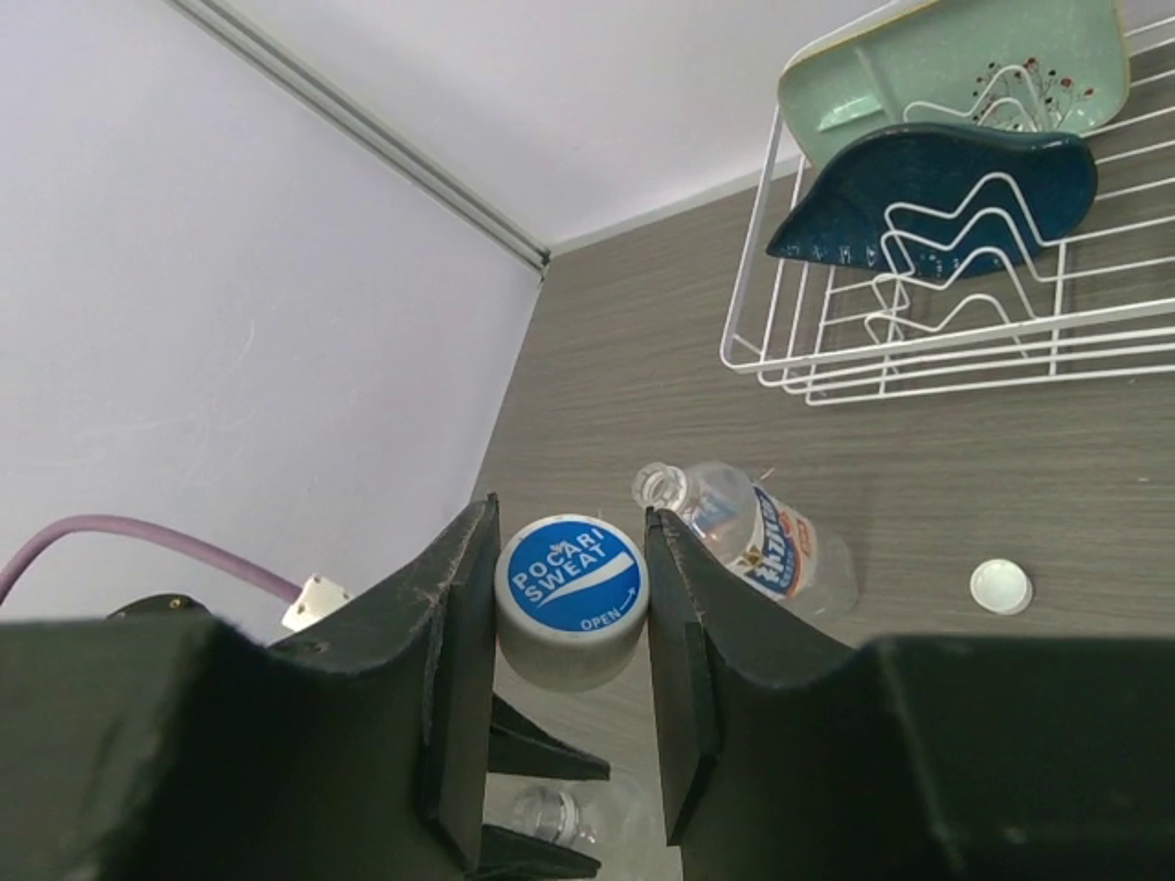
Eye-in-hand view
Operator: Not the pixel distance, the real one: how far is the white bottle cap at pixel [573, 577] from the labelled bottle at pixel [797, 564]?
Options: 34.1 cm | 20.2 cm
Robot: 34.1 cm
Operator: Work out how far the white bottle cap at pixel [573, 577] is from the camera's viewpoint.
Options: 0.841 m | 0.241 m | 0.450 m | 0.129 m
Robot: 0.129 m
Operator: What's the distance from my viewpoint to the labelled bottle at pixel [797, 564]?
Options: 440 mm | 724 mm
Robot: 440 mm
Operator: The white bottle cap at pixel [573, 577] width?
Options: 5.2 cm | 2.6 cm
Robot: 2.6 cm
